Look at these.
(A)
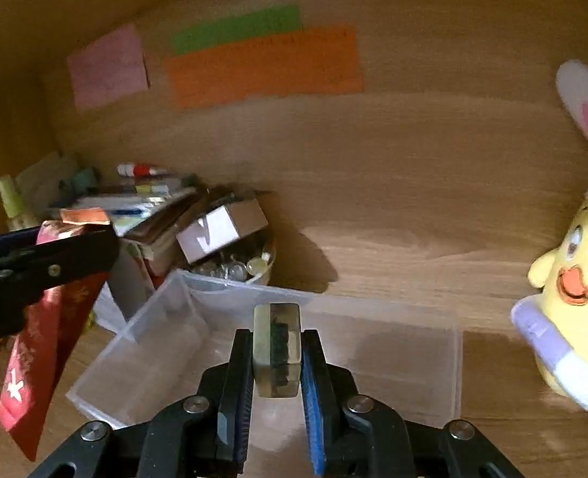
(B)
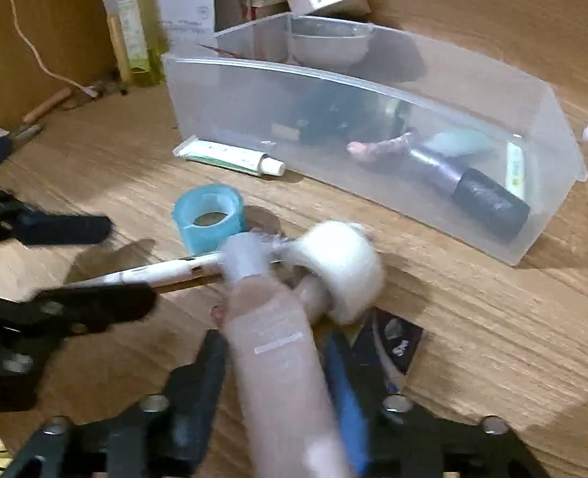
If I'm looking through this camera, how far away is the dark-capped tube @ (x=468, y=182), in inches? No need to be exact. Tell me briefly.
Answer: 6 in, roughly.
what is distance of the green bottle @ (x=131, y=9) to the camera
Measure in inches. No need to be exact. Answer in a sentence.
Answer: The green bottle @ (x=131, y=9) sits about 11 in away.
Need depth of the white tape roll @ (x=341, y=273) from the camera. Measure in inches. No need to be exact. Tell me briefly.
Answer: Roughly 5 in.
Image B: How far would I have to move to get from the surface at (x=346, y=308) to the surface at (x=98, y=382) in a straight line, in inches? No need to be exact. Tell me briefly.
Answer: Straight line: 5 in.
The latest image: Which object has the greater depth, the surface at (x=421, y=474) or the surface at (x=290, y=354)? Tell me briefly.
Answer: The surface at (x=290, y=354), by depth.
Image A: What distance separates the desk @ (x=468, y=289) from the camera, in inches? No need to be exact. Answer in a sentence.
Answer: Its depth is about 13 in.
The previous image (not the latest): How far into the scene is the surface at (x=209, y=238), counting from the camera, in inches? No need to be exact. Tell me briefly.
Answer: Maybe 13 in.
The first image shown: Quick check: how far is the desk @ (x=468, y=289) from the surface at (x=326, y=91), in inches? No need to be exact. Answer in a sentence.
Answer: It comes to 10 in.
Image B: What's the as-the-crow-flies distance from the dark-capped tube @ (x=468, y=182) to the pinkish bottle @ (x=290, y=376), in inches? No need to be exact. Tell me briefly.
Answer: Estimated: 5 in.
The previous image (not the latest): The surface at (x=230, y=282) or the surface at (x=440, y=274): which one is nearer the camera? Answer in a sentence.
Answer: The surface at (x=230, y=282) is closer to the camera.
